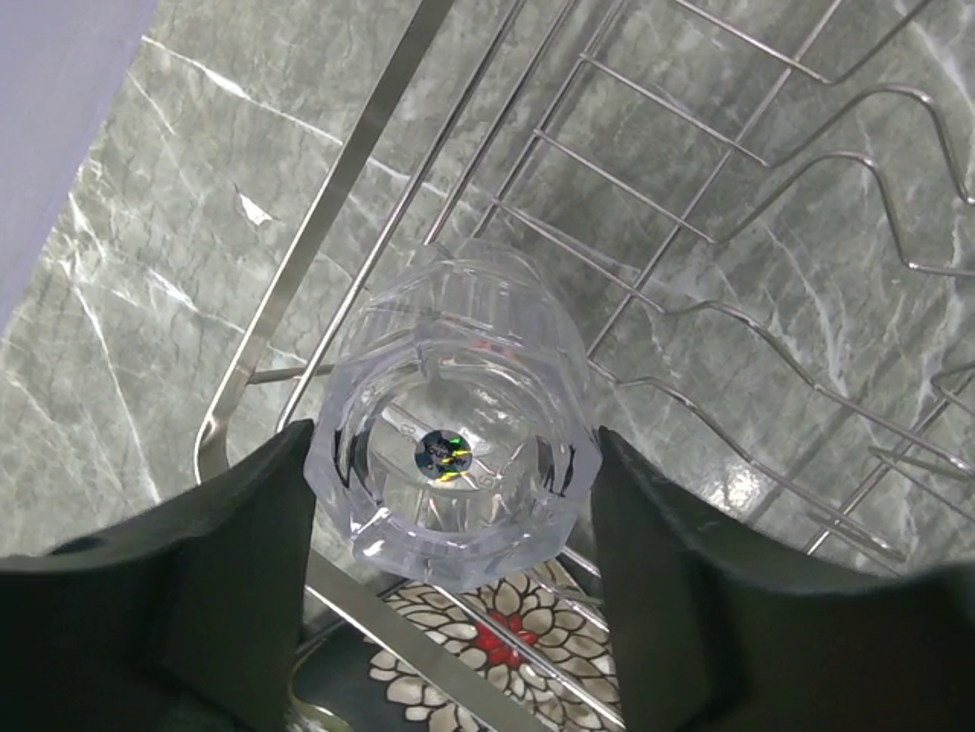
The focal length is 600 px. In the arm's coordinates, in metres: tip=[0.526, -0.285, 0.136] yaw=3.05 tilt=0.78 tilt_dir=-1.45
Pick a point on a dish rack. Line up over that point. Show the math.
Dish rack: pixel (916, 450)
Where the gripper would land: (461, 440)
Offset right in the image: about 0.154 m
Offset up in the image: about -0.022 m
Image right, in the arm's axes = (cos(yaw), sin(yaw)) = (cos(3.05), sin(3.05)) = (-0.996, 0.091)
Image up, in the arm's axes = (-sin(yaw), cos(yaw)) = (-0.091, -0.996)
Move = offset right * image right + offset up * image up = 0.154 * (-0.996, 0.091) + (-0.022) * (-0.091, -0.996) = (-0.151, 0.036) m
Goal = tip + move = (0.526, -0.285) + (-0.151, 0.036) = (0.375, -0.249) m
Length of the move = sqrt((-0.151)^2 + 0.036^2) = 0.155 m
Lined up before moving (within 0.02 m)? 0.155 >= 0.02, so no
